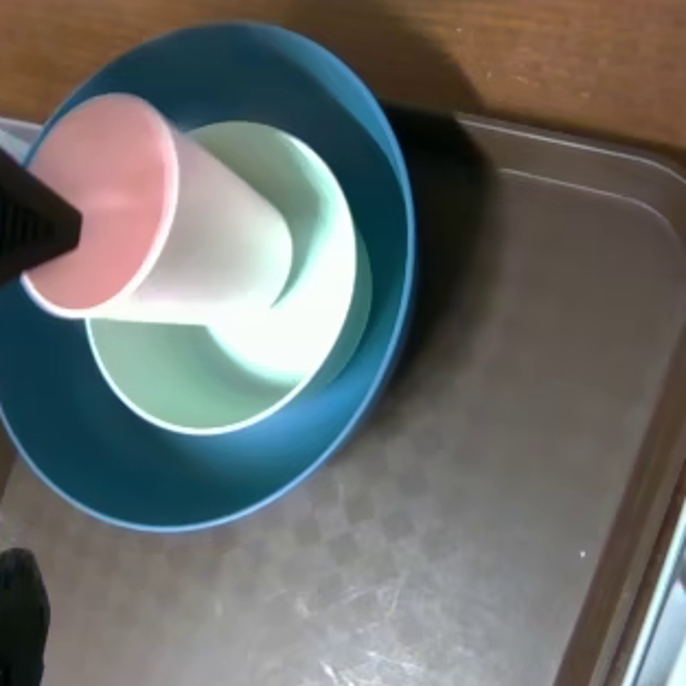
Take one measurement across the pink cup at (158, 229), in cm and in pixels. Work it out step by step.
True size ~ 6.7 cm
Edge pixels: (153, 321), (165, 120)
Size in pixels = sqrt((165 - 153)**2 + (321 - 120)**2) = 201 px
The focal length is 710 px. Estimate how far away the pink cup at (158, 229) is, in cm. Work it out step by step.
Depth = focal length * true size / size in pixels = 710 * 6.7 / 201 = 23.7 cm
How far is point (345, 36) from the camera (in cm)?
32.3
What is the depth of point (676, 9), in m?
0.27
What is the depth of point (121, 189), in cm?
23.7
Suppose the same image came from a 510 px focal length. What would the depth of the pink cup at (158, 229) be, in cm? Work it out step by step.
Depth = focal length * true size / size in pixels = 510 * 6.7 / 201 = 17.0 cm
